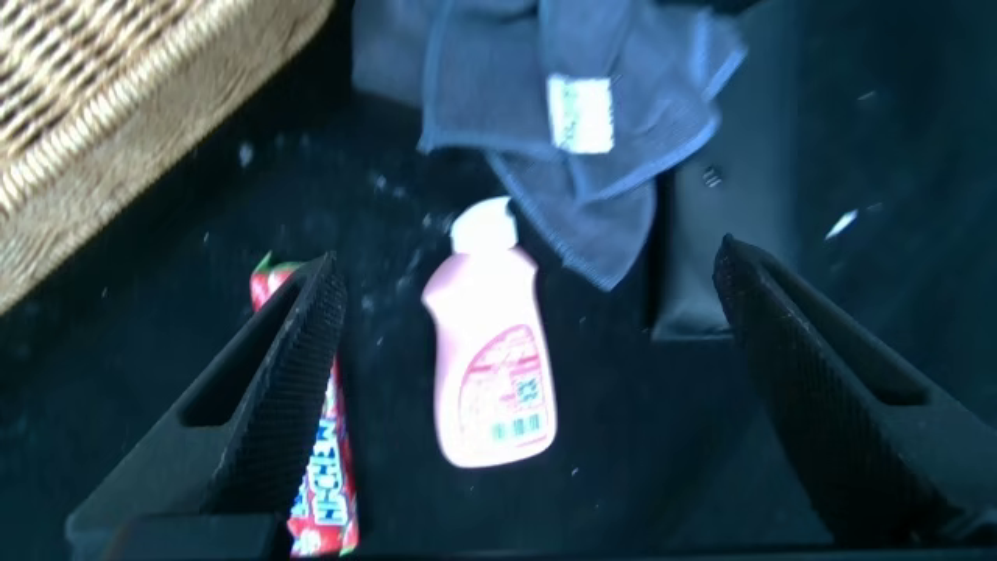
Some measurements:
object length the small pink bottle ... 11.1 centimetres
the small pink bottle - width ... 4.6 centimetres
